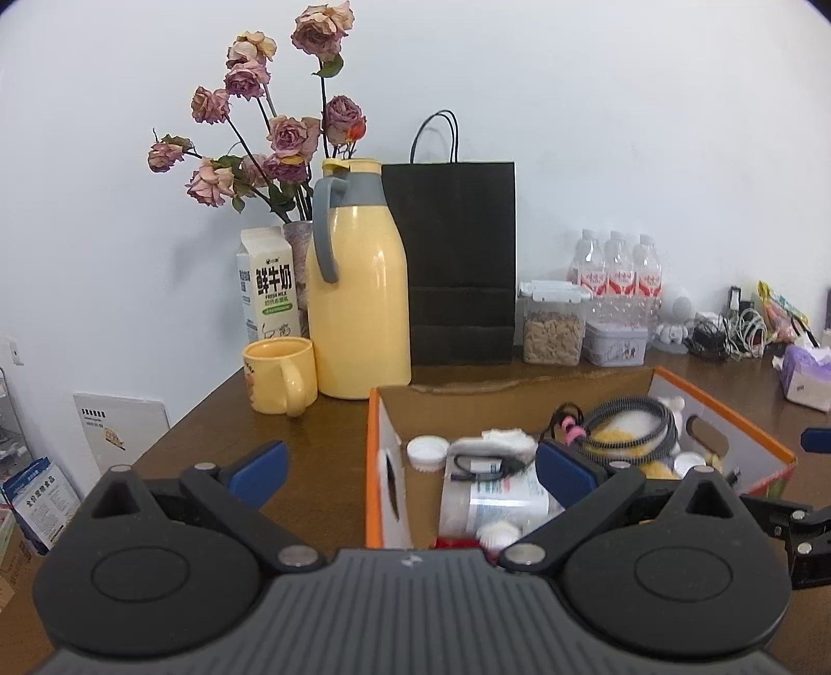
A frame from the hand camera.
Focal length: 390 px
In this shot, the vertical image direction of the milk carton at <264, 256> with respect to the orange-rimmed cardboard box at <474, 404> is up.
The orange-rimmed cardboard box at <474, 404>, compared to the white bottle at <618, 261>, appears on the left side in the image.
Relative to the orange-rimmed cardboard box at <474, 404>, the yellow thermos jug at <356, 261> is, in the camera's directions, 130 millimetres left, 161 millimetres up and 79 millimetres forward.
With the camera unmoved, the horizontal direction the milk carton at <264, 256> must move in to be centred is right.
In this shot, the vertical image direction of the orange-rimmed cardboard box at <474, 404> with respect to the white bottle is down.
the depth move for the orange-rimmed cardboard box at <474, 404> to reach the white bottle, relative to the camera, is farther
